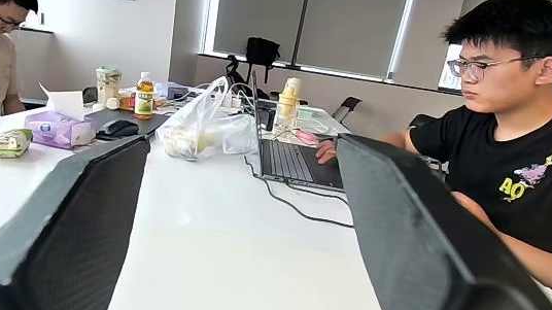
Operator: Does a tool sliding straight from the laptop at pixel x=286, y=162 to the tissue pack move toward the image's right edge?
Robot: no
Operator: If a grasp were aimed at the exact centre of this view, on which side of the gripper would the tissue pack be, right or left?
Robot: left
